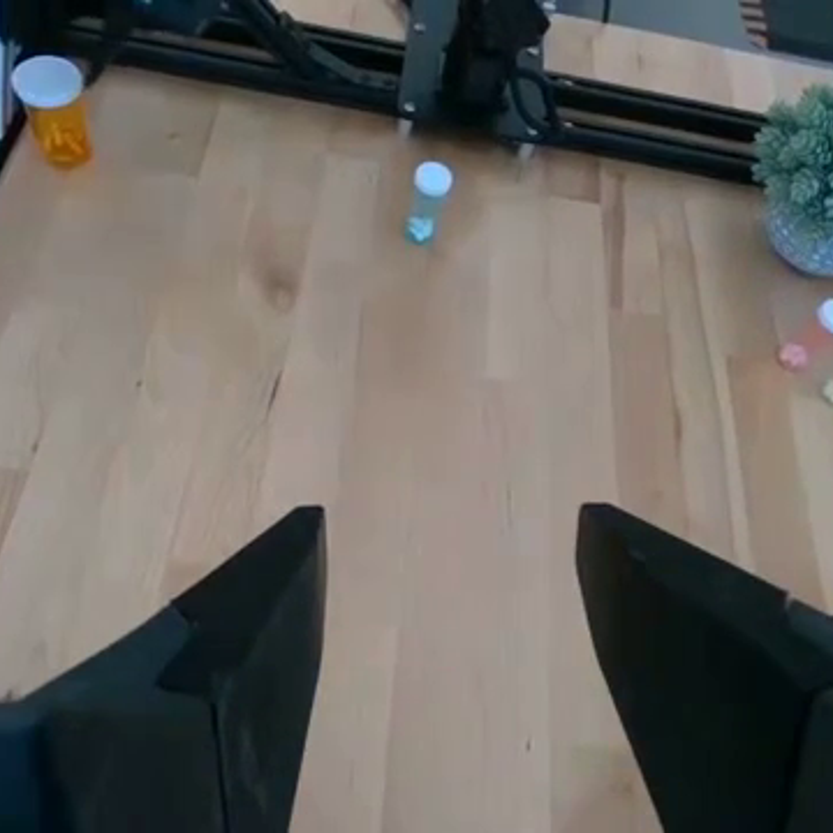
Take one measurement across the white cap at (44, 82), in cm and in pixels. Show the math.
Real span ~ 4.6 cm
Endpoints: (12, 82), (82, 82)
Span in the image = 82 - 12 = 70 px
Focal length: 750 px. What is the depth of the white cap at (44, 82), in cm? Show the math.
Distance = focal length * real span / span in the image = 750 * 4.6 / 70 = 49.3 cm
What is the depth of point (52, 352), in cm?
49.7
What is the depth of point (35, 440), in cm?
46.7
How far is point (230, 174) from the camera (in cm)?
59.0
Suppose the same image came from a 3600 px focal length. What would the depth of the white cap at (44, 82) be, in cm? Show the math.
Distance = focal length * real span / span in the image = 3600 * 4.6 / 70 = 236.6 cm
